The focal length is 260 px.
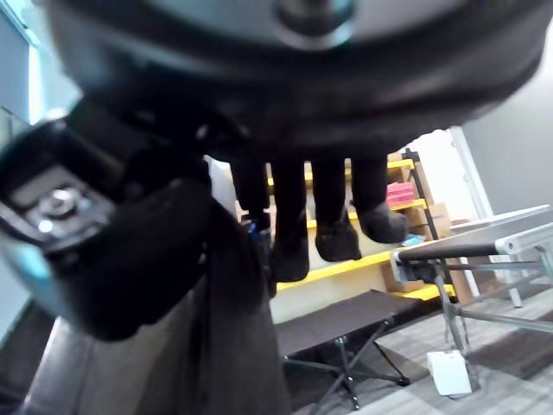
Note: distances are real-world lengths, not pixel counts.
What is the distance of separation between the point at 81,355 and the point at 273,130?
9.3 cm

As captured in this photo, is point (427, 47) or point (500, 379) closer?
point (427, 47)

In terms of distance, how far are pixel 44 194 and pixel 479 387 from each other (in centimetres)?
169.8

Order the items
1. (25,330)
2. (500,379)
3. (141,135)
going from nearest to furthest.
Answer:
(141,135) → (25,330) → (500,379)

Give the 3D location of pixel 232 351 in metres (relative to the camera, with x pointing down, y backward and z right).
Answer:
(0.037, -0.070, -0.014)

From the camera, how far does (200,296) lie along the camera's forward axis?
0.077 meters

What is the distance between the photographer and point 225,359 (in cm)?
6.8

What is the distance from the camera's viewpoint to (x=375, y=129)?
2.67 inches

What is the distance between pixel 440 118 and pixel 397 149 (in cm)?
1.3

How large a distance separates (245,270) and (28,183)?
0.060 m

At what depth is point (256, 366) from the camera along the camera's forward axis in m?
0.071

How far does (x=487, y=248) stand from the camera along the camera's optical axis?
3.151 ft

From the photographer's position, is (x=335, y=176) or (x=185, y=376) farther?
(x=335, y=176)

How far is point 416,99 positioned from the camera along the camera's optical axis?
0.205 feet

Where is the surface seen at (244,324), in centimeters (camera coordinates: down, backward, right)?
(3.3, -7.6, -1.2)

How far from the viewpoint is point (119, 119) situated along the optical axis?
0.064m

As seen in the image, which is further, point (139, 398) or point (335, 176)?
point (335, 176)

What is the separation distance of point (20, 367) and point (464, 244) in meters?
1.301

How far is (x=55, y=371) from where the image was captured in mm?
81

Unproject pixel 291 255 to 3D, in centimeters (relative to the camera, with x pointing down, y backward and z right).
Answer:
(2.1, -12.6, 0.4)

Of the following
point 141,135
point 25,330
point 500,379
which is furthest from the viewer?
point 500,379

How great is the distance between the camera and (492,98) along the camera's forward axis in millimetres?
65
